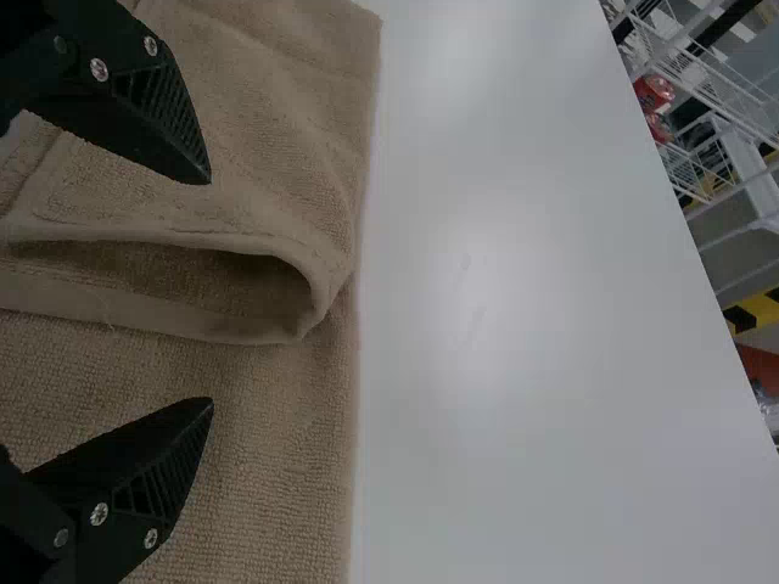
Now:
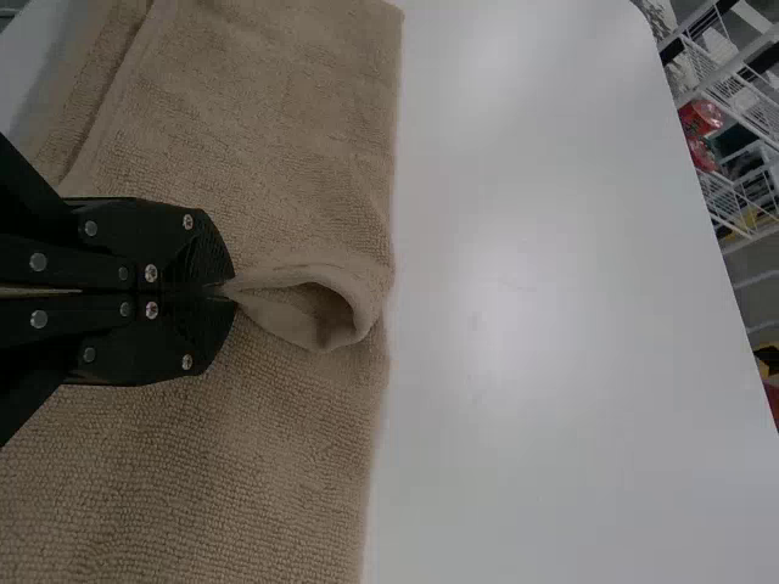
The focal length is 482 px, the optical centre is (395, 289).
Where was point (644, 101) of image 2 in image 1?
[599, 71]
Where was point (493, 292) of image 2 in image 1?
[481, 238]
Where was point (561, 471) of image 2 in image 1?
[554, 383]
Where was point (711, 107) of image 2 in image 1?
[662, 81]
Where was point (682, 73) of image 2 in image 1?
[634, 54]
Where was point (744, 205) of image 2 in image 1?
[700, 172]
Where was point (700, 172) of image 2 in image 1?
[658, 143]
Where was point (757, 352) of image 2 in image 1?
[725, 312]
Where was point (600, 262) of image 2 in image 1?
[572, 211]
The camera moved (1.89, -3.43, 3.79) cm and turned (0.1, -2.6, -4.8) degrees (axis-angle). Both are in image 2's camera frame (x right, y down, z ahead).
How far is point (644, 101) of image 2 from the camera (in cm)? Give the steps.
Match in image 1: (599, 71)
Lens distortion: small
With the camera's turn undone = (599, 71) rotated by (-0.1, 2.6, 4.8) degrees = (643, 86)
Disparity in y = 86 - 101 = -15 px
Pixels from centre = 86 - 289 = -203 px
Depth = (focal length · move down - pixels from centre · move ahead) / disparity = (482 · (-3.43) - (-203) · 3.79) / (-15) = (-1653.26 - (-769.37)) / (-15) = -883.89 / (-15) = 58.9 cm
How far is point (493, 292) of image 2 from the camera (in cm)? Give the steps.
Match in image 1: (481, 238)
Lens distortion: small
With the camera's turn undone = (481, 238) rotated by (-0.1, 2.6, 4.8) degrees = (508, 247)
Disparity in y = 247 - 292 = -45 px
Pixels from centre = 247 - 289 = -42 px
Depth = (focal length · move down - pixels from centre · move ahead) / disparity = (482 · (-3.43) - (-42) · 3.79) / (-45) = (-1653.26 - (-159.18)) / (-45) = -1494.08 / (-45) = 33.2 cm
